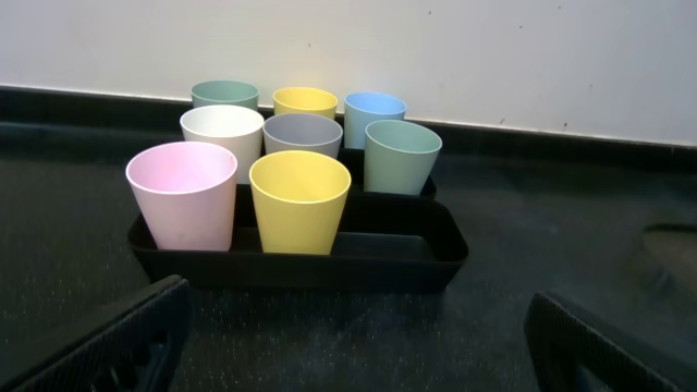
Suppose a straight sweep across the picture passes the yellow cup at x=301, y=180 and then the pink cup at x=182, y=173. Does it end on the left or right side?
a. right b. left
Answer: b
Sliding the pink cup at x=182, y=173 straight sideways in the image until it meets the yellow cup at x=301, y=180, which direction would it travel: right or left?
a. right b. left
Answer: a
